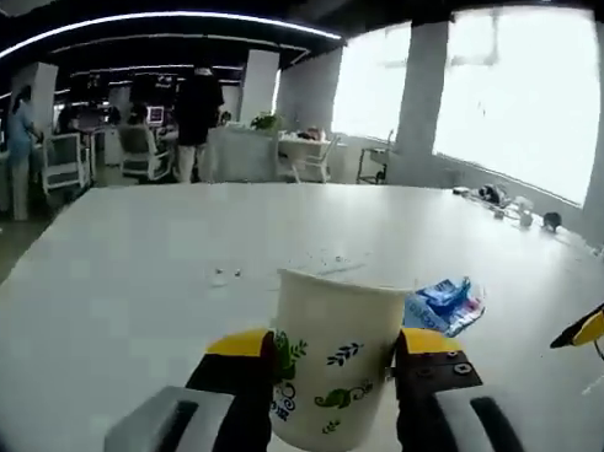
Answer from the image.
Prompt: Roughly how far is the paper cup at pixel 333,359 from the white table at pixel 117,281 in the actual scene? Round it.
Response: 16 in

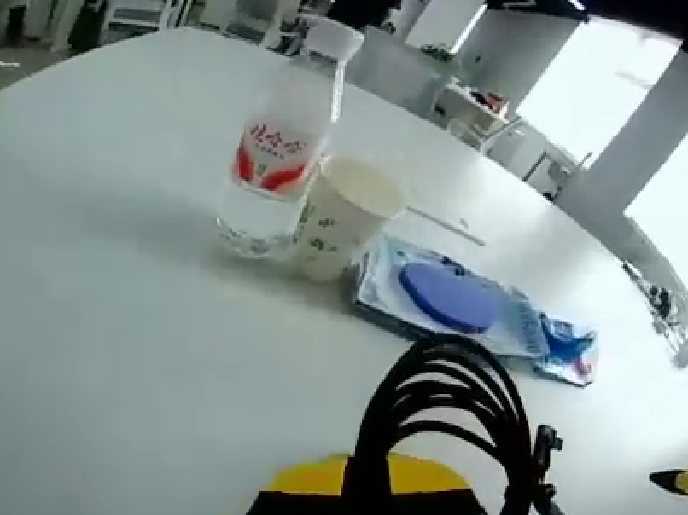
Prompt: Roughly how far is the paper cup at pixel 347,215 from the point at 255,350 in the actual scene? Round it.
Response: 4 in

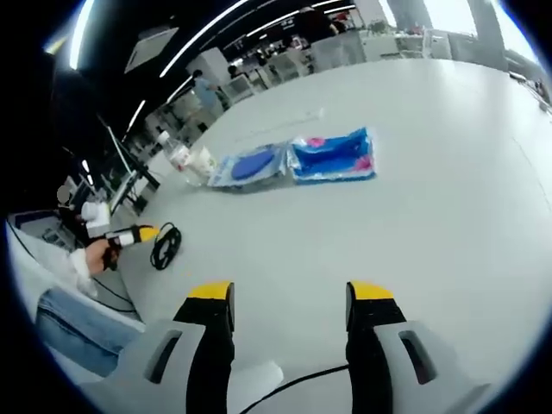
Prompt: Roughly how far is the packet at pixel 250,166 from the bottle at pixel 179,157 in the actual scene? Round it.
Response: 8 in

